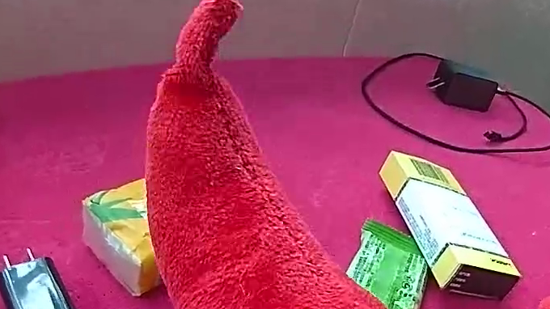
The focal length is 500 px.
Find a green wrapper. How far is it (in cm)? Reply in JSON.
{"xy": [391, 269], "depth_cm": 27.7}
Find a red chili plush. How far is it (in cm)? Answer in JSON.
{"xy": [256, 249], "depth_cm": 9.7}
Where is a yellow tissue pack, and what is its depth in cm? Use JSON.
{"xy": [120, 233], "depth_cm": 22.1}
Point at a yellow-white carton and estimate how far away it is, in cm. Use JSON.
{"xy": [452, 225], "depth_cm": 29.6}
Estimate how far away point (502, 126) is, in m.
0.54
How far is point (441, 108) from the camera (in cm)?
53.1
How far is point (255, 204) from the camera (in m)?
0.10
